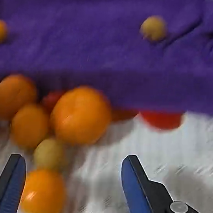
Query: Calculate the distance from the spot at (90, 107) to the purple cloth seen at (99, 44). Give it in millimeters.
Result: I'd say 120 millimeters.
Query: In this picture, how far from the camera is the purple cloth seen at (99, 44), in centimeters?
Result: 26.6 centimeters or so.
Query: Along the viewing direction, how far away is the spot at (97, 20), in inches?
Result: Roughly 12.1 inches from the viewpoint.
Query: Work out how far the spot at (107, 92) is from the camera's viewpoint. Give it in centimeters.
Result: 20.0 centimeters, roughly.
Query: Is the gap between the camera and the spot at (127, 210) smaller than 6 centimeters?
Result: no
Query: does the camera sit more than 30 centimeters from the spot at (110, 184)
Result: no
